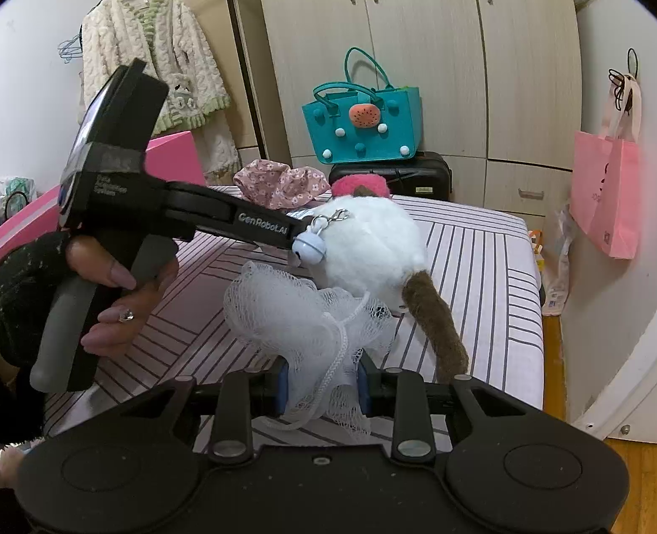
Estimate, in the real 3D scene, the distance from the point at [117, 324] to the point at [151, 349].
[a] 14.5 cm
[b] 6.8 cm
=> [b]
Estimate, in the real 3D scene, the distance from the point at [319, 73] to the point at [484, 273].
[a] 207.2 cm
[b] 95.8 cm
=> [b]
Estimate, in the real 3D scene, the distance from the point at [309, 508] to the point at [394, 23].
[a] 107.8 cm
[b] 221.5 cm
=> [a]
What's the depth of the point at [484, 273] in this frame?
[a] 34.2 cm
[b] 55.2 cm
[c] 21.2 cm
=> [c]
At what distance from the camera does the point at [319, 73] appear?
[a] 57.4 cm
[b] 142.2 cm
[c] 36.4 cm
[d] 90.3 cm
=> [d]
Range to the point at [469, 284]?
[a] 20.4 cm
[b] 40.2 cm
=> [a]
